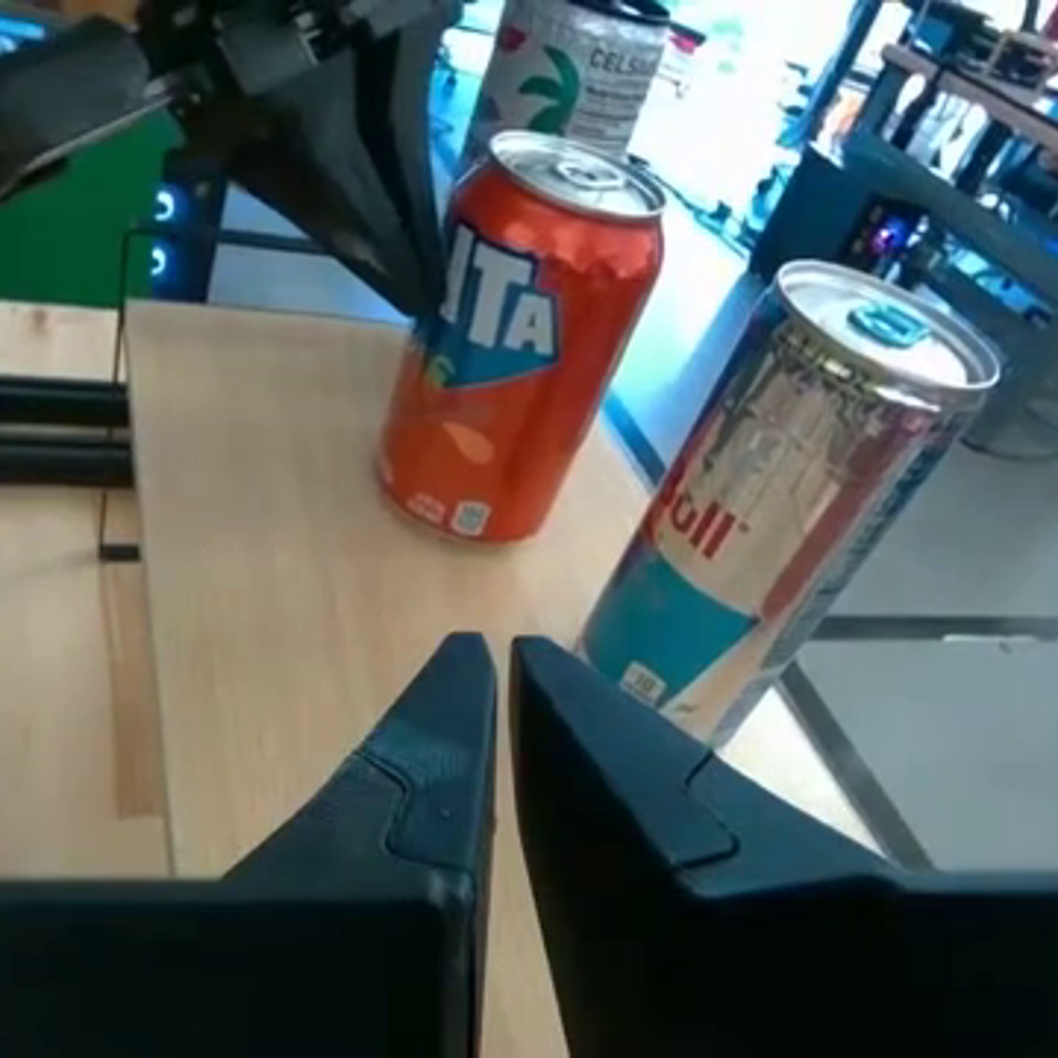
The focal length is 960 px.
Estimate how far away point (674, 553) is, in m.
0.235
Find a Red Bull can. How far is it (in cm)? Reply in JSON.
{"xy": [759, 530], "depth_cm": 21.8}
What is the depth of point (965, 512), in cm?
259.1
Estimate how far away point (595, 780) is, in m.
0.072
